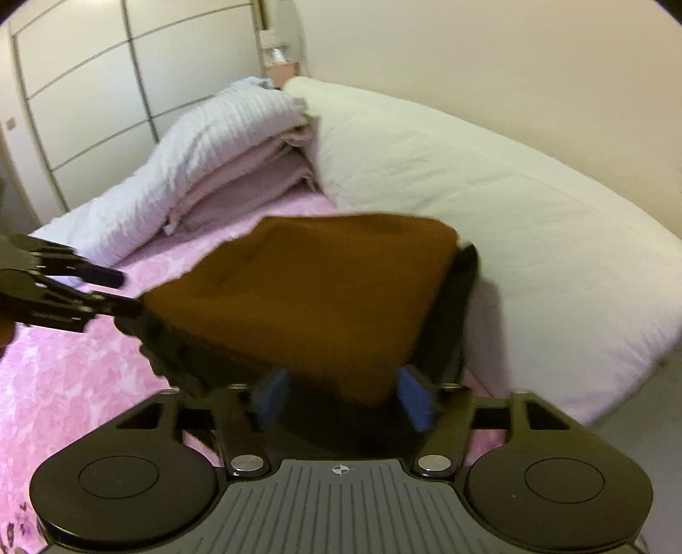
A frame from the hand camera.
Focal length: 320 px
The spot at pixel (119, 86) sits 1.265 metres from the camera.
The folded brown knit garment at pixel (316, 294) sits 0.264 metres from the camera.
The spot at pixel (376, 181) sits 0.557 metres from the camera.
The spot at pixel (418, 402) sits 0.093 metres from the camera.
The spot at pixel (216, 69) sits 1.481 metres from the camera.
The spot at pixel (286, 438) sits 0.237 metres from the camera.
